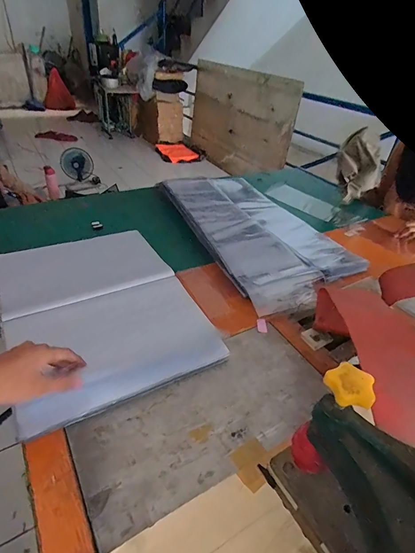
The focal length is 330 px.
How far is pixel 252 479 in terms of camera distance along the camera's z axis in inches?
16.57

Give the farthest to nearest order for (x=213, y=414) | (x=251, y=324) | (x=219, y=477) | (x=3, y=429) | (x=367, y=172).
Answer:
1. (x=3, y=429)
2. (x=367, y=172)
3. (x=251, y=324)
4. (x=213, y=414)
5. (x=219, y=477)

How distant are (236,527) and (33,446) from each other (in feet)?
0.905

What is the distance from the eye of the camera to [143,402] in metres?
0.492

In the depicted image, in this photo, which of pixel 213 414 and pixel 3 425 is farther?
pixel 3 425

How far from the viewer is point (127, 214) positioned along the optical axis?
3.380ft

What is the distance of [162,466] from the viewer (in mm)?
428

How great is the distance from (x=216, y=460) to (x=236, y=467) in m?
0.028

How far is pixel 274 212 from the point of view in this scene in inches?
40.14

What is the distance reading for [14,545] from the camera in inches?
37.71

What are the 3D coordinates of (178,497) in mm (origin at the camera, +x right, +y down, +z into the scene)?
(-36, 267, 399)

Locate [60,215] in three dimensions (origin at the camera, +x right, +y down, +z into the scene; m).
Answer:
(-0.444, -0.185, 1.001)

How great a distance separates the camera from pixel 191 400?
506mm

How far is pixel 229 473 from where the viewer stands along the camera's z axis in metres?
0.424

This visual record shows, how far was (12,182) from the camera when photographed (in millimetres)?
2041

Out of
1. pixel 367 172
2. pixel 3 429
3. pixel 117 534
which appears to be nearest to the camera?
pixel 117 534

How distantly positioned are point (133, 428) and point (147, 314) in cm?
20.6

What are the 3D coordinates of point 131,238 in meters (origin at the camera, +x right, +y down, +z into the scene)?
(-0.186, -0.093, 0.812)

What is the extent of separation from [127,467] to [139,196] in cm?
83.0

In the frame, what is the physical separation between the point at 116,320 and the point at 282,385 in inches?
12.23

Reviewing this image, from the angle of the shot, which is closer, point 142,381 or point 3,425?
point 142,381

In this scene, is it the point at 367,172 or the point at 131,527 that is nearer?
the point at 131,527

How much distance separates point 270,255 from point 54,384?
1.644 ft
